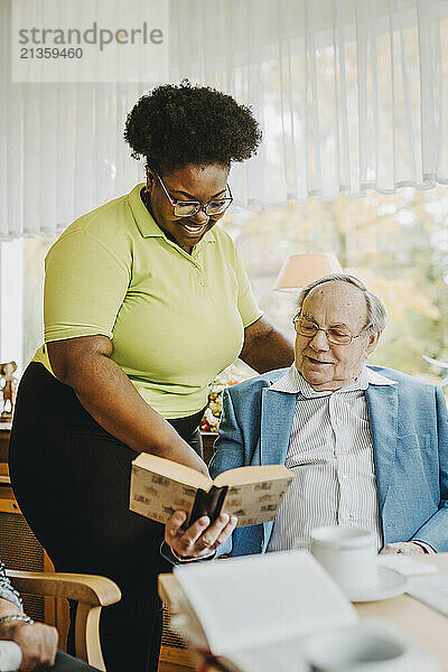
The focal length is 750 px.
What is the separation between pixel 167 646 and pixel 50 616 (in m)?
0.47

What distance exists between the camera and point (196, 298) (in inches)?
66.1

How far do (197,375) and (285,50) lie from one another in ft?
5.46

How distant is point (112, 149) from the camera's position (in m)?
3.19

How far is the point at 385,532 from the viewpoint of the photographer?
5.29 feet

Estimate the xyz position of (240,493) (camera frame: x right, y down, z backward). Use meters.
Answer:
(0.03, 0.27, -1.30)

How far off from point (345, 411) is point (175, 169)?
0.70 metres

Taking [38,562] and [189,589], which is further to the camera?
[38,562]

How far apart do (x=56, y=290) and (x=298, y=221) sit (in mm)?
2718

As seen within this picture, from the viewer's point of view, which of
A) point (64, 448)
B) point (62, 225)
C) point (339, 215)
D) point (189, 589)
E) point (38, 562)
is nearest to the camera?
point (189, 589)

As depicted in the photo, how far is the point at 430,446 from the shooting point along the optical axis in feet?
5.61

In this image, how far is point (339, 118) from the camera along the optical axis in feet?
8.95

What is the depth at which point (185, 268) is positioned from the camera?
1.69 metres

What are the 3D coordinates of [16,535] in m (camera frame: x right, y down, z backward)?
(-0.73, 0.70, -2.64)

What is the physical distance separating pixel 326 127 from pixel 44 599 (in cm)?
197

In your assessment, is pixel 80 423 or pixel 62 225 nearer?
pixel 80 423

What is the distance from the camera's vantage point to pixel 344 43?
2.74 meters

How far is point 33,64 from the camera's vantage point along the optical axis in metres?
3.35

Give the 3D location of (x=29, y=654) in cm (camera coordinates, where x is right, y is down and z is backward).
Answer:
(-34, 56, -132)

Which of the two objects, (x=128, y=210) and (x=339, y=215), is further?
(x=339, y=215)

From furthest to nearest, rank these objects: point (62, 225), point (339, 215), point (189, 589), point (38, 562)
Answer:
point (339, 215)
point (62, 225)
point (38, 562)
point (189, 589)

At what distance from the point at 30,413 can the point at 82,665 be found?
0.53 m

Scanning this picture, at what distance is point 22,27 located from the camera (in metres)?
3.34
